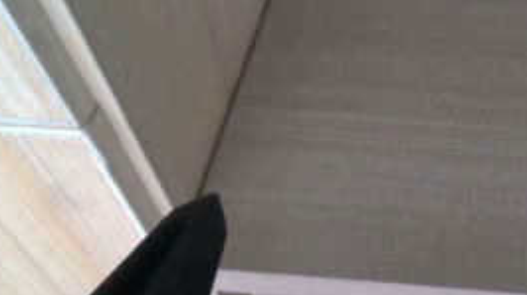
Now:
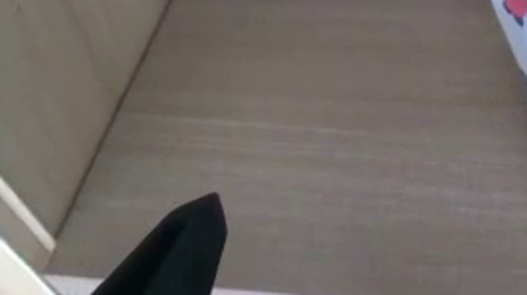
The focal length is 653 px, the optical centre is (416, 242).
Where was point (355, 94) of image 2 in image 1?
[469, 88]
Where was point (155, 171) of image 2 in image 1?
[279, 163]
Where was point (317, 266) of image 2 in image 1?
[455, 258]
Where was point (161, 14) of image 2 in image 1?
[264, 8]
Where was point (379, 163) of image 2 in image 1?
[502, 157]
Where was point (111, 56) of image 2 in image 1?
[229, 49]
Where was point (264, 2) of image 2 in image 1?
out of view
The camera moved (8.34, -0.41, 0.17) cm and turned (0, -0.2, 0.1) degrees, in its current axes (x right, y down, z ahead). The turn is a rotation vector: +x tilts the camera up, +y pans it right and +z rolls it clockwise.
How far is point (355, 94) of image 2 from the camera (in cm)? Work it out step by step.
Match in image 1: (469, 88)
Lens distortion: small
With the camera's turn undone = (469, 88) rotated by (0, 0.2, -0.1) degrees = (471, 88)
Parallax in x = 471 - 355 = 116 px
Pixels from centre = 471 - 416 = 55 px
Depth = (focal length · move right - pixels from centre · move ahead) / parallax = (653 · 8.34 - 55 · 0.17) / 116 = (5446.02 - 9.35) / 116 = 5436.67 / 116 = 46.9 cm
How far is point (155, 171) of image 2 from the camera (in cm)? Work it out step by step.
Match in image 1: (279, 163)
Lens distortion: small
With the camera's turn undone = (279, 163) rotated by (0, 0.2, -0.1) degrees = (281, 163)
Parallax in x = 281 - 155 = 126 px
Pixels from centre = 281 - 416 = -135 px
Depth = (focal length · move right - pixels from centre · move ahead) / parallax = (653 · 8.34 - (-135) · 0.17) / 126 = (5446.02 - (-22.95)) / 126 = 5468.97 / 126 = 43.4 cm
